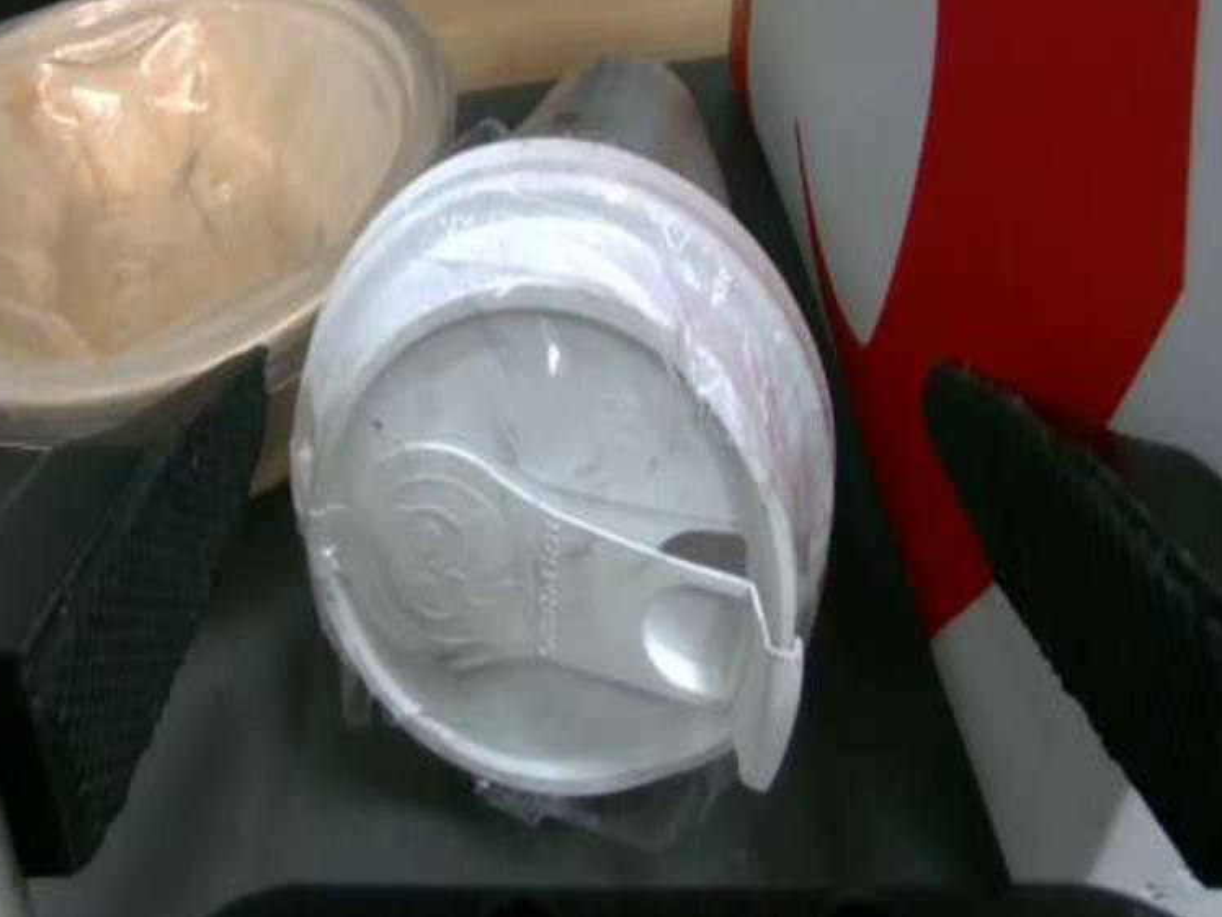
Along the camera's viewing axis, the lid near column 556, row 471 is 10.9cm out.
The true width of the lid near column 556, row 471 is 8.0cm.
